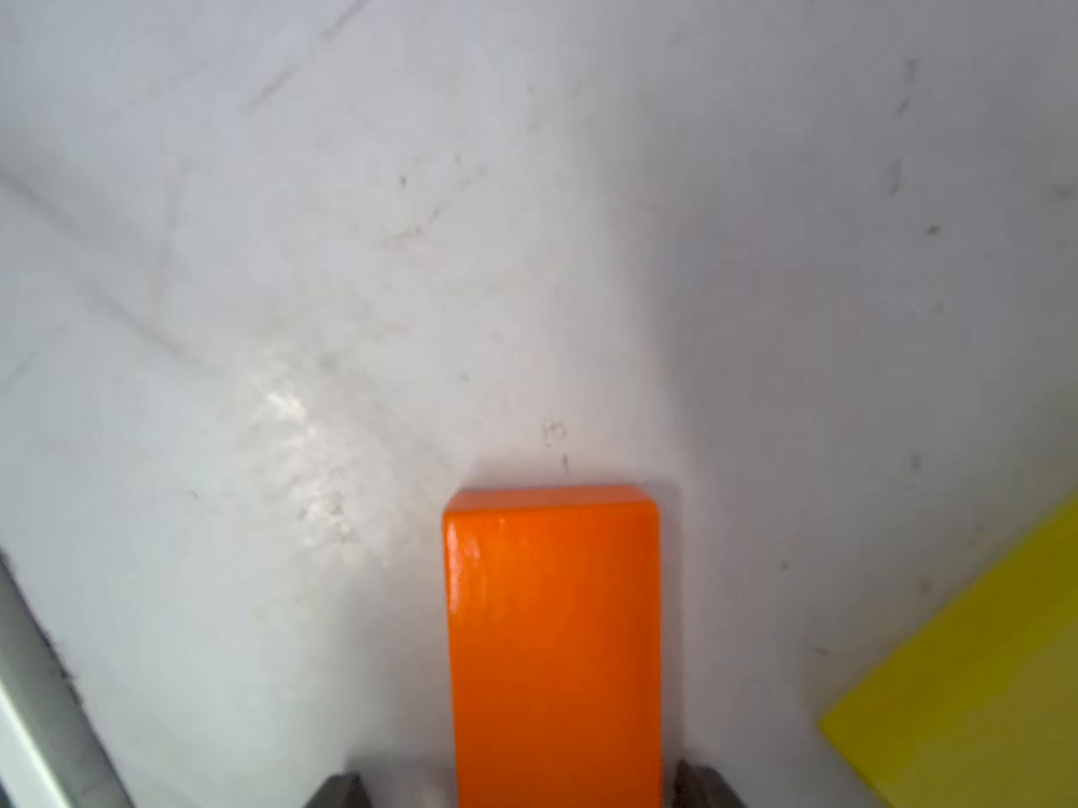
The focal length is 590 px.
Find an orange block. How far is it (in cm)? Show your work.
Position in the image: (552, 557)
Edges: (456, 750), (661, 744)
Size in pixels = sqrt((661 - 456)^2 + (750 - 744)^2) = 205 px
Actual size: about 2.8 cm
Distance = focal length * actual size / size in pixels = 590 * 2.8 / 205 = 8.1 cm
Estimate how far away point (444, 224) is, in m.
0.086
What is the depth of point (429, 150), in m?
0.084
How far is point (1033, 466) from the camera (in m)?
0.090
